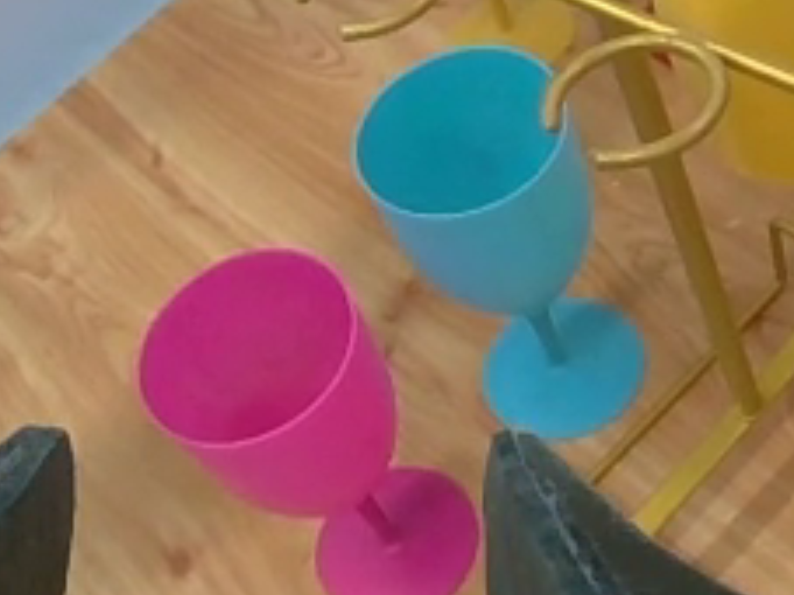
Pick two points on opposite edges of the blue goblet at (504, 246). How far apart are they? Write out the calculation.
True size: about 6.5 cm
Opposite edges: (429, 279), (590, 210)
Size in the image = sqrt((590 - 429)^2 + (279 - 210)^2) = 175 px
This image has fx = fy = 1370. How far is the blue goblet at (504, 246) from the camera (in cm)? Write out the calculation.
Distance from the camera = focal length * true size / size in the image = 1370 * 6.5 / 175 = 50.9 cm
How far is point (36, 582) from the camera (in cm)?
13.4
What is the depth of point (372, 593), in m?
0.59
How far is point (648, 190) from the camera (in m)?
0.67
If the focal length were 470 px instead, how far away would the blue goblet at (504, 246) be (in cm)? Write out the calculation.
Distance from the camera = focal length * true size / size in the image = 470 * 6.5 / 175 = 17.5 cm
